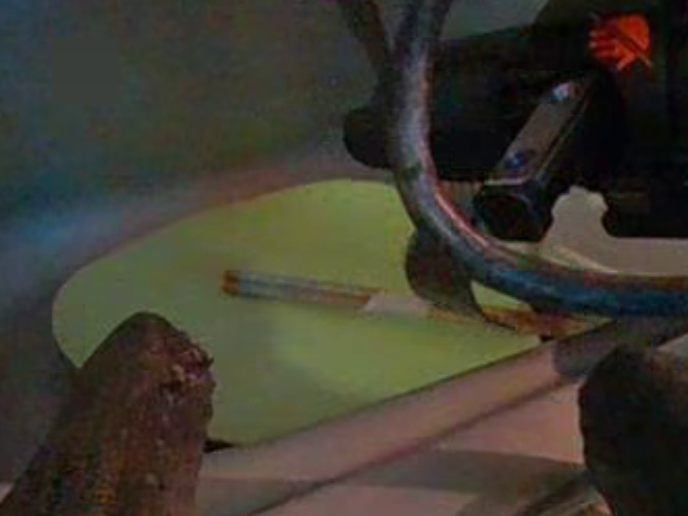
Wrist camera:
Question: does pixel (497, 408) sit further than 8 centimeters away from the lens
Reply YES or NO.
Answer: YES

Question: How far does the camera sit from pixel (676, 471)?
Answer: 8.1 centimeters

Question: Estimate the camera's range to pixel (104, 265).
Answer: 43.4 centimeters

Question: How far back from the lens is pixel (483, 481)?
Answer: 11.6 centimeters

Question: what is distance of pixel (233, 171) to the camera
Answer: 49.3 centimeters

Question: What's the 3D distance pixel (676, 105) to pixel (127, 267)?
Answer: 32.4 centimeters

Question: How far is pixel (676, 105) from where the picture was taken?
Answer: 16.4 centimeters

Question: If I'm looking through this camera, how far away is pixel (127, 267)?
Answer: 43.4 centimeters

